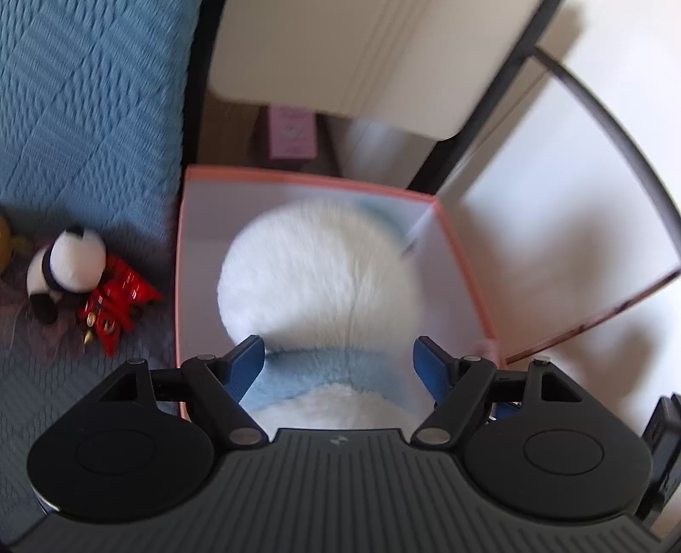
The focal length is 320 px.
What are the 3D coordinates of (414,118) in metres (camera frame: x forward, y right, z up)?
(0.333, 0.085, 0.172)

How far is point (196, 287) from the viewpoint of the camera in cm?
33.4

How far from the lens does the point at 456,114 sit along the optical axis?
0.337 metres

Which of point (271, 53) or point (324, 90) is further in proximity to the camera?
point (324, 90)

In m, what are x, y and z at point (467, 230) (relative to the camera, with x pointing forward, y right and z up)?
(0.484, 0.203, 0.061)

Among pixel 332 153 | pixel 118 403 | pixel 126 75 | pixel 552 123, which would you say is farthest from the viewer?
pixel 332 153

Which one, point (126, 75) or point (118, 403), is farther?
point (126, 75)

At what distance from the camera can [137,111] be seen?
17.4 centimetres

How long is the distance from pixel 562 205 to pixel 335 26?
0.343 meters

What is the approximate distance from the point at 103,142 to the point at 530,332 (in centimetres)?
52.7

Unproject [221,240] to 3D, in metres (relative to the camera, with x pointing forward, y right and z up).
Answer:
(0.365, -0.141, 0.033)

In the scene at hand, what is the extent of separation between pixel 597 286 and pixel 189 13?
1.572 feet

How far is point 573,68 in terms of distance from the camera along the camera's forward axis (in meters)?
0.311

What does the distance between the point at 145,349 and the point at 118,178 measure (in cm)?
17.8

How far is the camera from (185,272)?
0.332 meters

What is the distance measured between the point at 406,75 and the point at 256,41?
15.4 cm

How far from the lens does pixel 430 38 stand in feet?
0.809

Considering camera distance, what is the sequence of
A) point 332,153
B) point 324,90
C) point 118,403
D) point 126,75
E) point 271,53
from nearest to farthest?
point 118,403 → point 126,75 → point 271,53 → point 324,90 → point 332,153

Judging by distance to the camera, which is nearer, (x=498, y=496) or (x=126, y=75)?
(x=498, y=496)

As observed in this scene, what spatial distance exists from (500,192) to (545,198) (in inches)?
3.04

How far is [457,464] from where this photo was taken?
51mm

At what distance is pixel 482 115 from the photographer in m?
0.341

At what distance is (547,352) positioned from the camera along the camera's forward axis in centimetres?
36.1
